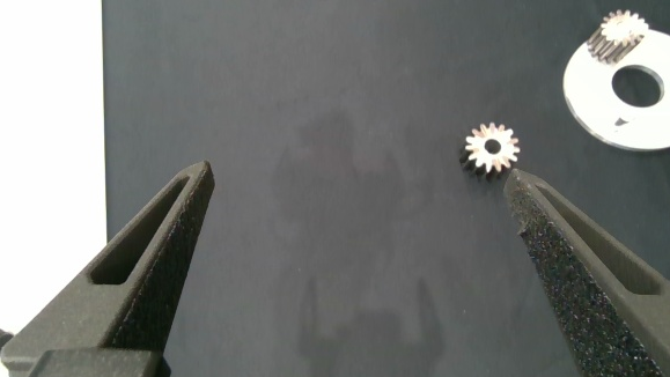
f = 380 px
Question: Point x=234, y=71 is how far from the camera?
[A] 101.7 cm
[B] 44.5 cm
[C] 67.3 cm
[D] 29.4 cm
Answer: B

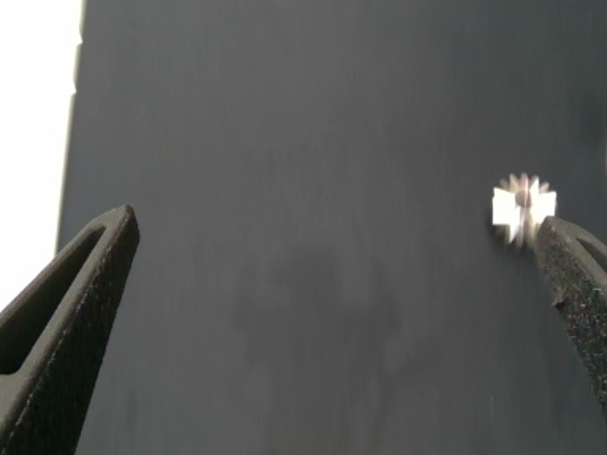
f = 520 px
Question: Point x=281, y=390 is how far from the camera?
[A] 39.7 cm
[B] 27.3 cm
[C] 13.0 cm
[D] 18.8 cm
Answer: A

